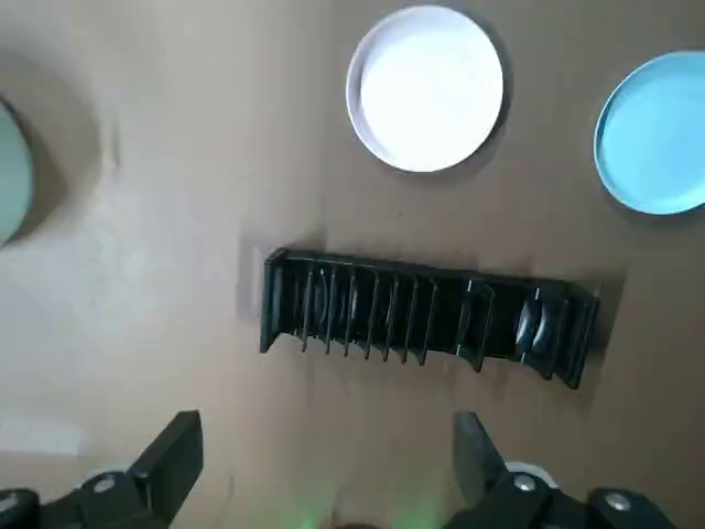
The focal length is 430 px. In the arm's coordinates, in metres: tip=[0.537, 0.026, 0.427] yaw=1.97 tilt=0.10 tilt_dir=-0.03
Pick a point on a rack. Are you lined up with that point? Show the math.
Rack: pixel (423, 321)
Spot straight below the gripper: (361, 241)
Offset right in the image ~ 0.082 m
Offset up in the image ~ -0.102 m
Image right, in the arm's axes = (cos(yaw), sin(yaw)) = (cos(1.97), sin(1.97)) = (-0.389, 0.921)
Image up, in the arm's axes = (-sin(yaw), cos(yaw)) = (-0.921, -0.389)
Move = offset right * image right + offset up * image up = 0.082 * (-0.389, 0.921) + (-0.102) * (-0.921, -0.389) = (0.062, 0.115) m
New position = tip + move = (0.537, 0.026) + (0.062, 0.115) = (0.599, 0.141) m
Length of the move = sqrt(0.062**2 + 0.115**2) = 0.131 m
Lined up (within 0.02 m)? 0.131 >= 0.02, so no
